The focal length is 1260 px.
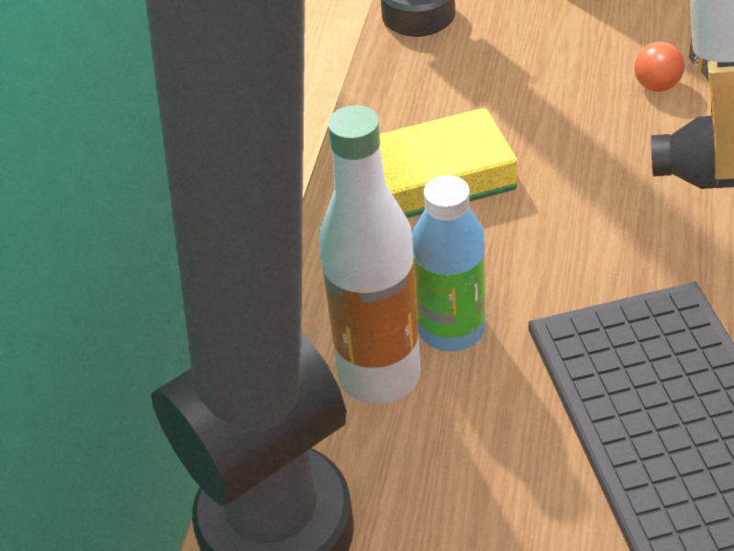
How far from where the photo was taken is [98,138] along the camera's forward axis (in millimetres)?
1156

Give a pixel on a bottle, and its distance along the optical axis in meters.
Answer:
(688, 154), 0.882 meters

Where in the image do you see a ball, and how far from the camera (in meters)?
[659, 66], 1.074 meters

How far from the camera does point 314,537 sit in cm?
77.3

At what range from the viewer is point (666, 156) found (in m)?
0.892

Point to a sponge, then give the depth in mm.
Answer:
[447, 153], 1017 mm

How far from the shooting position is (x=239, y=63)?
45.7cm

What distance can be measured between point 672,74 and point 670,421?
36.6 centimetres

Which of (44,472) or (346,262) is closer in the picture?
(346,262)

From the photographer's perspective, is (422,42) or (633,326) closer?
(633,326)

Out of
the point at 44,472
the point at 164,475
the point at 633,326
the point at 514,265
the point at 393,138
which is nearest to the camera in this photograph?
the point at 633,326

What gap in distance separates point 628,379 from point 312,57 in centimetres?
195.0

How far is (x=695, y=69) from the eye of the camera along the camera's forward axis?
3.684ft

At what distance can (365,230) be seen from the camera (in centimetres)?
77.6

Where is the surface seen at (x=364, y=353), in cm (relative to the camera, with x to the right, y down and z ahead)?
(-0.2, 5.2, 84.7)

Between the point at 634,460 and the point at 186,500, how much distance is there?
808 millimetres

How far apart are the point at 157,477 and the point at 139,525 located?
0.063 metres

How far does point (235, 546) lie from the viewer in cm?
77.3

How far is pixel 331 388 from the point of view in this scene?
0.706 meters

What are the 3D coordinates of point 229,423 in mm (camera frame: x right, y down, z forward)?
(-74, 80, 680)
